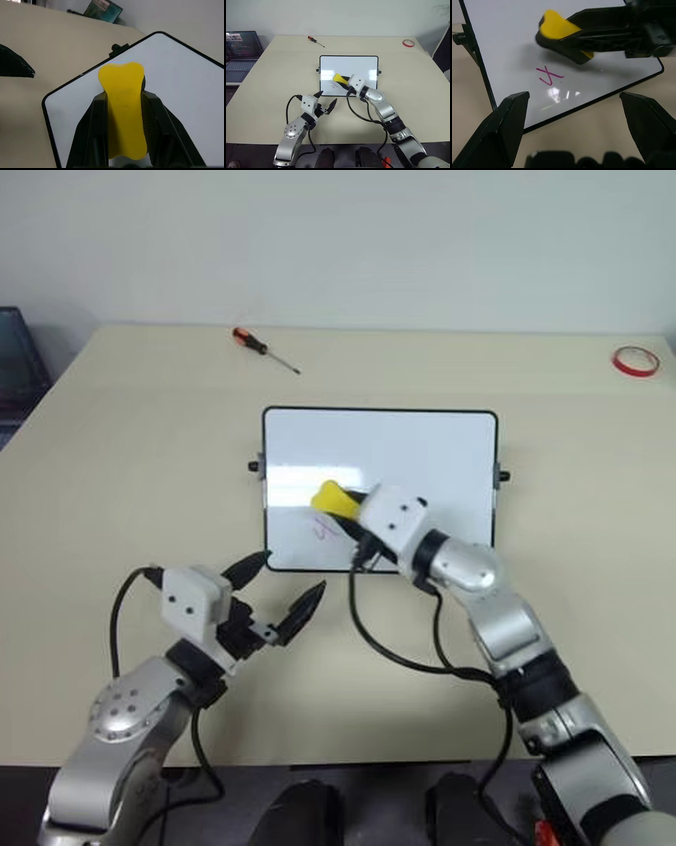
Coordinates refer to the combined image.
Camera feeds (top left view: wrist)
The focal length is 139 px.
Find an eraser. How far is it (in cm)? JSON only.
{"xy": [123, 105], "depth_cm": 9.4}
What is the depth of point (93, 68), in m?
0.210
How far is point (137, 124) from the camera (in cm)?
8.9
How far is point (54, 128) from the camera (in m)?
0.164
